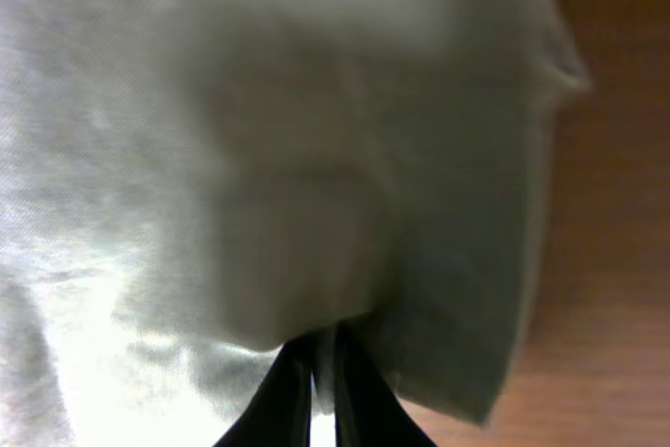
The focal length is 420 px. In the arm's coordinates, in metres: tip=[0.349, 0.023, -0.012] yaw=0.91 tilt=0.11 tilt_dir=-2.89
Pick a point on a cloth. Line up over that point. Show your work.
Cloth: at (220, 151)
Where the gripper would land: (319, 358)
Gap right in the picture ≈ -0.020 m
Gap up in the picture ≈ 0.048 m
Picture right, in the arm's axes = (cos(yaw), sin(yaw)) = (cos(0.91), sin(0.91)) = (0.614, 0.790)
Picture up, in the arm's axes = (-sin(yaw), cos(yaw)) = (-0.790, 0.614)
Move = gap right × picture right + gap up × picture up = -0.020 × (0.614, 0.790) + 0.048 × (-0.790, 0.614) = (-0.050, 0.014) m
Goal = tip + move = (0.349, 0.023) + (-0.050, 0.014) = (0.299, 0.037) m
Distance to move = √((-0.050)² + 0.014²) = 0.052 m
Already lined up (within 0.02 m)? 0.052 ≥ 0.02, so no
